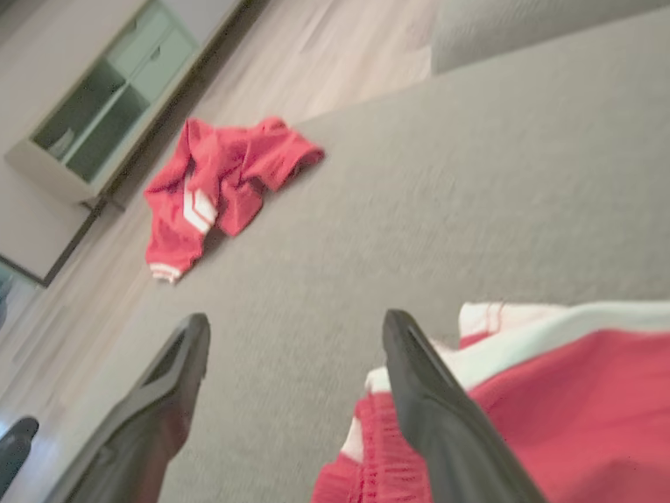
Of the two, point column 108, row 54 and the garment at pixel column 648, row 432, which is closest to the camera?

garment at pixel column 648, row 432

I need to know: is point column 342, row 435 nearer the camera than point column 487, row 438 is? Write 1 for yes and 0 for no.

0

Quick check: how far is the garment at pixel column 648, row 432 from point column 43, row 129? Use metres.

2.32

